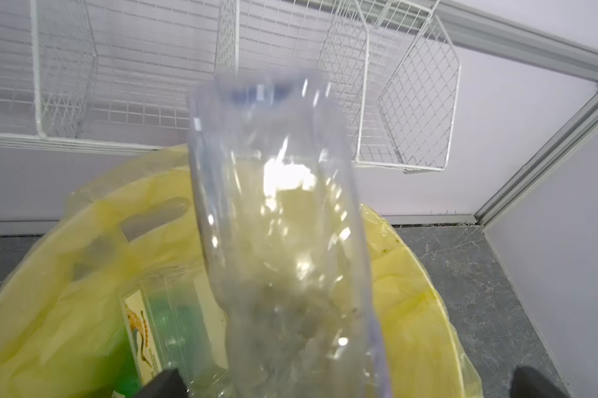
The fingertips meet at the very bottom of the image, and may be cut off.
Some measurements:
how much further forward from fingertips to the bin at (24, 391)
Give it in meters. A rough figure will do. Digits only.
0.04
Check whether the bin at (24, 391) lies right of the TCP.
no
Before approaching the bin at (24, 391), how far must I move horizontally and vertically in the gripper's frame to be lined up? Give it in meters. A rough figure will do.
left by 0.15, then down by 0.06
